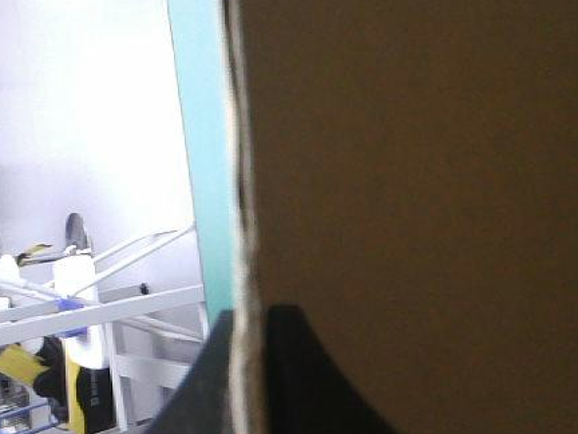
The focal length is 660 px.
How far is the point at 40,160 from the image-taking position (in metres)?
3.987

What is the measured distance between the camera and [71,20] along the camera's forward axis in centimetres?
340.1

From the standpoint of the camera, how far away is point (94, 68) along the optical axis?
3249 mm

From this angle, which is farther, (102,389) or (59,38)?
(59,38)

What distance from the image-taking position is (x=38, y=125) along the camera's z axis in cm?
397.4

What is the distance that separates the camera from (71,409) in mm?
3150

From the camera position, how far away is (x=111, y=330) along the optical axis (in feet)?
8.850

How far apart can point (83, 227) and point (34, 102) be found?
1.020 meters

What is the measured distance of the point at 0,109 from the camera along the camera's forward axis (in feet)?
14.846

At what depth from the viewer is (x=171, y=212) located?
107.89 inches

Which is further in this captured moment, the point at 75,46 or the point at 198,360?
the point at 75,46

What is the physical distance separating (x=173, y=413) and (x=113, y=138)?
3.205 metres

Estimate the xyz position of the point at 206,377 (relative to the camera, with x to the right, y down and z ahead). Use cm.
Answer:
(-1.1, 2.2, 9.1)

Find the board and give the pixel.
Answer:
(458, 161)

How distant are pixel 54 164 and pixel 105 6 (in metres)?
1.147

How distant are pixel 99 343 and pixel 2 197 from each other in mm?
2516

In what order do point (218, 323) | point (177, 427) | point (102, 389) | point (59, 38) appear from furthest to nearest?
point (59, 38), point (102, 389), point (218, 323), point (177, 427)

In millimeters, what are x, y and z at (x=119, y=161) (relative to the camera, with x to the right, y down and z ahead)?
(-805, -264, 3099)
